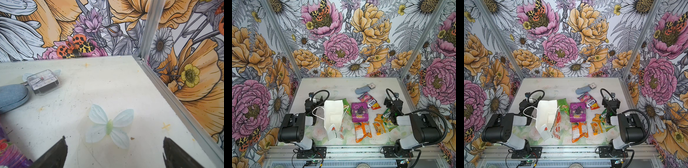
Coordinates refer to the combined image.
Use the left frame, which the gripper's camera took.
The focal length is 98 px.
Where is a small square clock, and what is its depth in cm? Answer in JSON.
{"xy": [43, 82], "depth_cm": 24.5}
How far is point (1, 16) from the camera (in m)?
0.29
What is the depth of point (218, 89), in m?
0.23
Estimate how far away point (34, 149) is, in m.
0.17
